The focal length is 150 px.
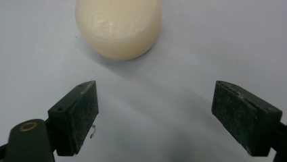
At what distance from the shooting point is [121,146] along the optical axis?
0.117 metres

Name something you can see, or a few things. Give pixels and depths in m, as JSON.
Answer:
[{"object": "soap", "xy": [118, 27], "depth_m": 0.098}]

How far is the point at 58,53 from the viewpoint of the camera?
13.9 centimetres

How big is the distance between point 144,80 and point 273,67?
4.07 inches

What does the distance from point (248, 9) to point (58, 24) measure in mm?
176

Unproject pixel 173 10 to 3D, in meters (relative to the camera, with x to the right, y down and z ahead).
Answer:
(0.028, -0.064, 0.134)

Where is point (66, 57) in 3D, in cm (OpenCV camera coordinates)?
(-7.2, -2.2, 13.7)

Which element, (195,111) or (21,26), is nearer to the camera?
(195,111)

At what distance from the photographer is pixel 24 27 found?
14.9 cm

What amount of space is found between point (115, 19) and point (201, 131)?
0.104 meters

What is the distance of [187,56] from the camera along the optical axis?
12.5 cm

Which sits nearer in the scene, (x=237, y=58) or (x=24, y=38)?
(x=237, y=58)

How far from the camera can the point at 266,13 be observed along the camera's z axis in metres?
0.124

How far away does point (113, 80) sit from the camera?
0.420 feet

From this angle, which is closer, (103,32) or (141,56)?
(103,32)

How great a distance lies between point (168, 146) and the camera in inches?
4.49

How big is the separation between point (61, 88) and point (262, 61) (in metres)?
0.172

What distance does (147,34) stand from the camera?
10.2cm
